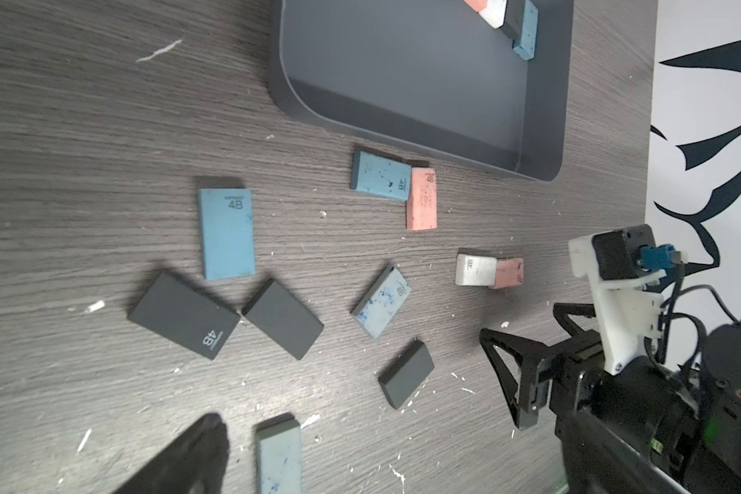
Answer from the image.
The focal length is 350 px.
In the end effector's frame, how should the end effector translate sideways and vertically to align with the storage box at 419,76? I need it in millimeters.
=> Move the gripper 24 mm right and 69 mm up.
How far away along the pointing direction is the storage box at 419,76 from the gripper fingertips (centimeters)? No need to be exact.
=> Close to 23 cm.
